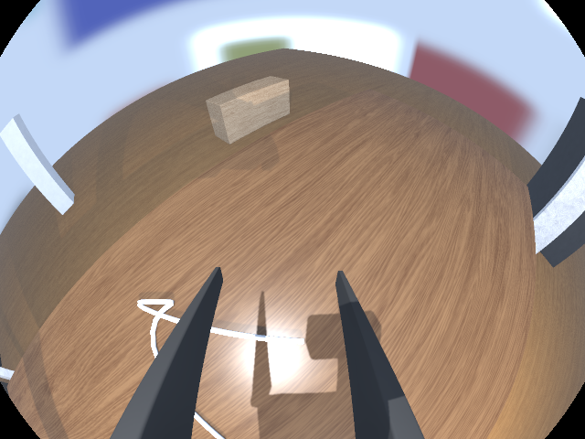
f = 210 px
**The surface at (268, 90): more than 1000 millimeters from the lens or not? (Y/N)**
Y.

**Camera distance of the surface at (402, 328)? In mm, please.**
Approximately 177 millimeters.

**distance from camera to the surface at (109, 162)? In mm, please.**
Approximately 1544 millimeters.

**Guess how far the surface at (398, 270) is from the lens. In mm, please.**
Approximately 216 millimeters.

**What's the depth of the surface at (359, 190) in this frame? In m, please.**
Approximately 0.287 meters.

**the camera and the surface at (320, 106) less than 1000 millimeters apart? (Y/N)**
N.

